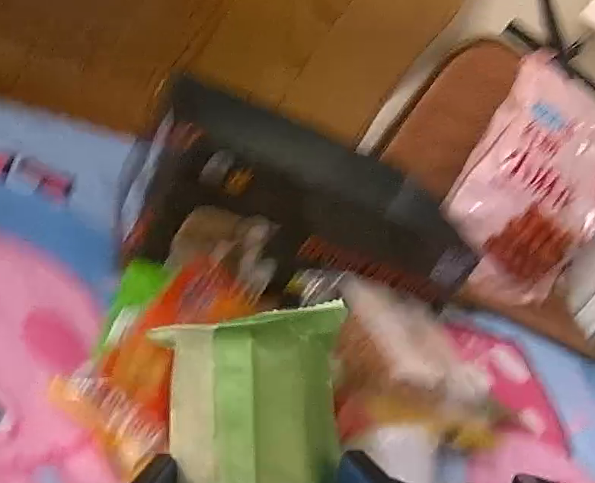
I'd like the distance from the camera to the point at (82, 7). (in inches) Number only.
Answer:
15.1
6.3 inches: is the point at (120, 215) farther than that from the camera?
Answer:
Yep
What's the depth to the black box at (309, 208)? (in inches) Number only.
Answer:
10.8
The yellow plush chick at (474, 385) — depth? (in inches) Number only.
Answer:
Yellow plush chick not found
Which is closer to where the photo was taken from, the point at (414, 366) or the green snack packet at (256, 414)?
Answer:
green snack packet at (256, 414)
